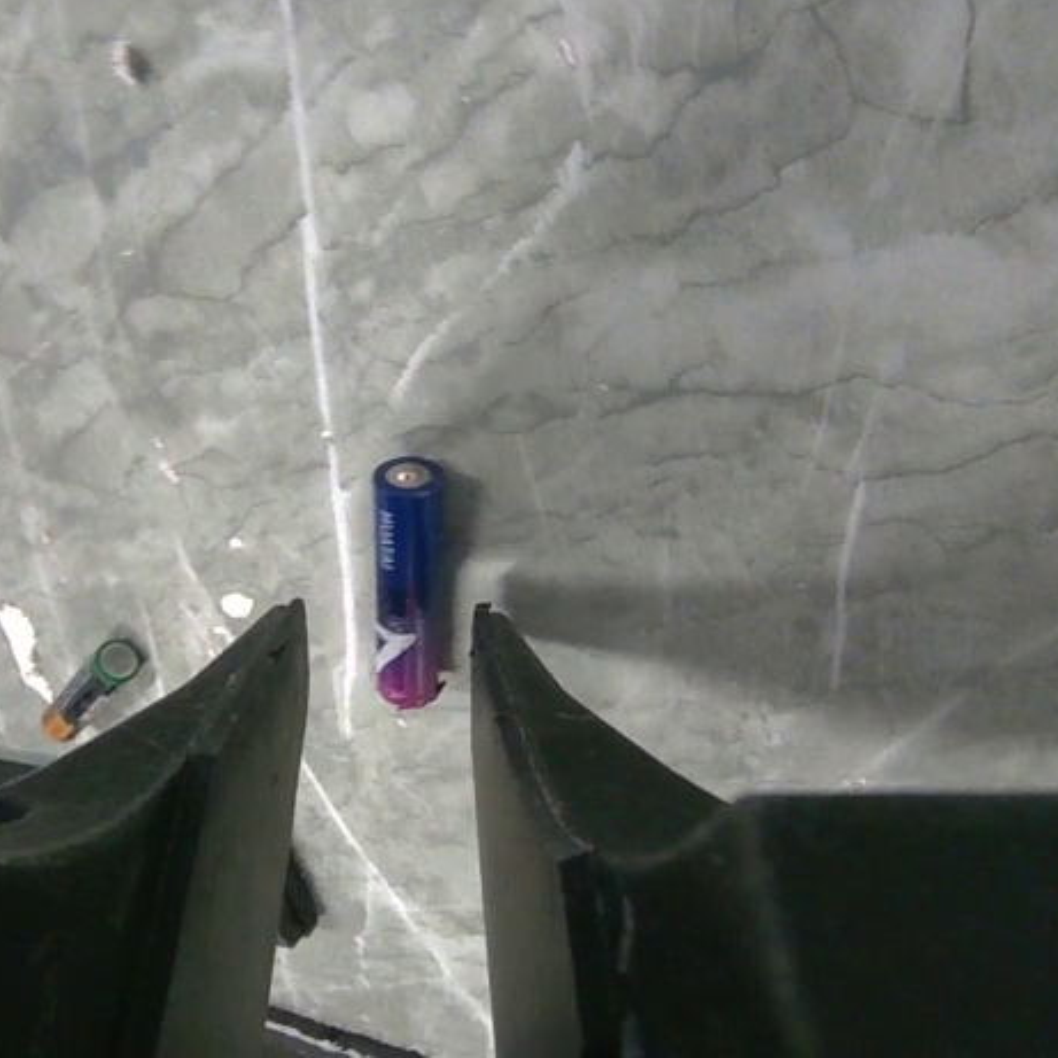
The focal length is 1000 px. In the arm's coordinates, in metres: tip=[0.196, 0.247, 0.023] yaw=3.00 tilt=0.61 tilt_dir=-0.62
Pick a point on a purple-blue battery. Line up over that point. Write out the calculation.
Purple-blue battery: at (409, 483)
Where the gripper would land: (398, 614)
Offset right in the picture ≈ 0.000 m
Offset up in the picture ≈ 0.021 m
Picture right, in the arm's axes = (cos(yaw), sin(yaw)) = (cos(3.00), sin(3.00)) = (-0.990, 0.141)
Picture up, in the arm's axes = (-sin(yaw), cos(yaw)) = (-0.141, -0.990)
Move = offset right × picture right + offset up × picture up = 0.000 × (-0.990, 0.141) + 0.021 × (-0.141, -0.990) = (-0.003, -0.021) m
Target = tip + move = (0.196, 0.247) + (-0.003, -0.021) = (0.193, 0.226) m
Length of the move = √((-0.003)² + (-0.021)²) = 0.021 m
Lined up to begin with (within 0.02 m)? 0.021 ≥ 0.02, so no
